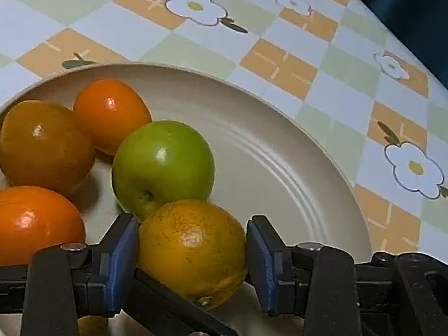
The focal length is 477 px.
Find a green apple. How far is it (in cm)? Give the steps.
Location: (164, 166)
Edge pixels: (112, 183), (211, 151)
Apparent size = √((211 - 112)² + (183 - 151)²) = 104 px
True size ≈ 4.5 cm
Distance = focal length × true size / apparent size = 477 × 4.5 / 104 = 20.6 cm
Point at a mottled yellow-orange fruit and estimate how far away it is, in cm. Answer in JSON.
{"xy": [194, 249], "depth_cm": 15.3}
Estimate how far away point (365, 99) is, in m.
0.375
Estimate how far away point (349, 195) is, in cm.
24.3
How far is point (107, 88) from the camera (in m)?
0.230
